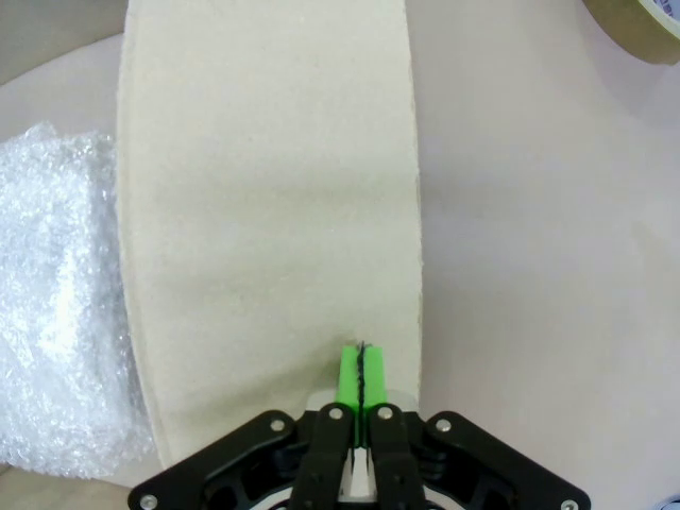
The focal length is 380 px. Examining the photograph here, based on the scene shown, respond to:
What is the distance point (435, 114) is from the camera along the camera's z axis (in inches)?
7.83

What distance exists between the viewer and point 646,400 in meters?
0.22

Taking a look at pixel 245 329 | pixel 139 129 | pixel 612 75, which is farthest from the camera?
pixel 612 75

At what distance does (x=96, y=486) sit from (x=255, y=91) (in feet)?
1.06

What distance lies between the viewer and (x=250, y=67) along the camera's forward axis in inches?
4.44

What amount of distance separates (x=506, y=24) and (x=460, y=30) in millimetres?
33

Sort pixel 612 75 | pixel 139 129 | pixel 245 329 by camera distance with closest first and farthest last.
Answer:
pixel 139 129 → pixel 245 329 → pixel 612 75

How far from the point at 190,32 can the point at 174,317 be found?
97 mm

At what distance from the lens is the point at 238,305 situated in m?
0.12

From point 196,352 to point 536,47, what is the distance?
9.84 inches

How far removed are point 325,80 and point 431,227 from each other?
112 millimetres

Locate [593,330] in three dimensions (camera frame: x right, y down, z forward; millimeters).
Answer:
(168, 45, 211)

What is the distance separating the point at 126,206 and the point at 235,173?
1.47 inches

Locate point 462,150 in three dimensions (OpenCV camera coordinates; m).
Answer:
(0.069, -0.064, 0.201)

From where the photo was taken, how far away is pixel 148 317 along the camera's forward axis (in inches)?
4.47

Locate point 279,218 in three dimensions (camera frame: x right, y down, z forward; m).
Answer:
(-0.020, -0.015, 0.124)

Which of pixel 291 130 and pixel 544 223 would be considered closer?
pixel 291 130

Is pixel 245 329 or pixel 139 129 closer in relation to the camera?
pixel 139 129

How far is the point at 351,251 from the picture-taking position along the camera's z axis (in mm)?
133

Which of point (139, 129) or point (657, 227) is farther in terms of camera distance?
point (657, 227)

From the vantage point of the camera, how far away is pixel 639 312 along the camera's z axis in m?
0.21

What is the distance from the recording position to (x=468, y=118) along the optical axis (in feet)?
0.65

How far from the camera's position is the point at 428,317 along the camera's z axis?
8.40 inches
